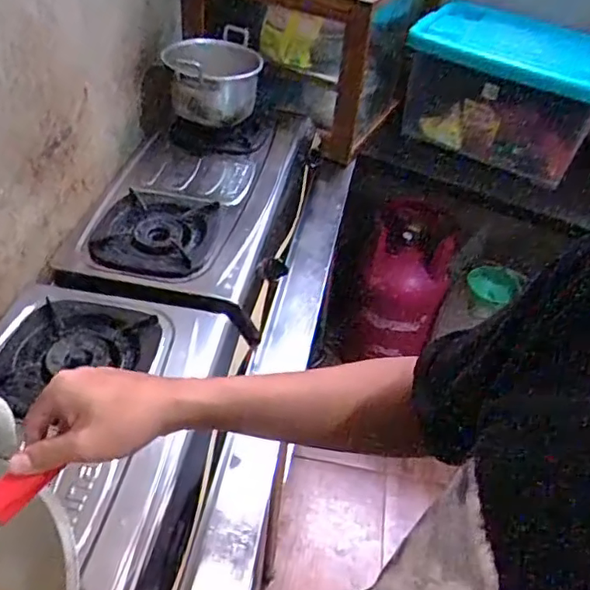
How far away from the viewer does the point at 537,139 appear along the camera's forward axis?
147.7 centimetres

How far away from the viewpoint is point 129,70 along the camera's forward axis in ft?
3.997

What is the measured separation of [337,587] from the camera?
1.534m

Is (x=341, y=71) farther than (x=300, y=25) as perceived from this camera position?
Yes

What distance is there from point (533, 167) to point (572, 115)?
0.546 ft

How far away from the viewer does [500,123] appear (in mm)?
1496

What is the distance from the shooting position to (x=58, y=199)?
1.084m

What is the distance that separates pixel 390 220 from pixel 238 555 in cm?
99.8

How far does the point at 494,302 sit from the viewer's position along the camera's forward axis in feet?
5.485

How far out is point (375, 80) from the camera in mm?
1459

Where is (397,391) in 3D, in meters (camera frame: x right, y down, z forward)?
(0.084, 0.080, 0.488)

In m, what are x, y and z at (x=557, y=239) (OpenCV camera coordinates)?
(0.735, -0.155, 1.651)

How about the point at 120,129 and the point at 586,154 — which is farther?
the point at 586,154

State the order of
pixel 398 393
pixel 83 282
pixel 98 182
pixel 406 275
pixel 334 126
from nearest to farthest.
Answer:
pixel 398 393 < pixel 83 282 < pixel 98 182 < pixel 334 126 < pixel 406 275

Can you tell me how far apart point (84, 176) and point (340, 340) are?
38.70 inches

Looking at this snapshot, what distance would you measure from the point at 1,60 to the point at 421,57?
0.936 m

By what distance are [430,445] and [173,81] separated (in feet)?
3.236

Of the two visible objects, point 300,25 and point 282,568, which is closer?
point 300,25

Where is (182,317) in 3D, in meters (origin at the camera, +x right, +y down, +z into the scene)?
(-0.175, 0.036, 0.921)

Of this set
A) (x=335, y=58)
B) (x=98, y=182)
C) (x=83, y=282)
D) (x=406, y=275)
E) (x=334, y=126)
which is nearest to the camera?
(x=83, y=282)

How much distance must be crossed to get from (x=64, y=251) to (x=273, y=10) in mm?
854

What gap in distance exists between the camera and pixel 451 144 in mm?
1610

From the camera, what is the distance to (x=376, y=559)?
63.20 inches
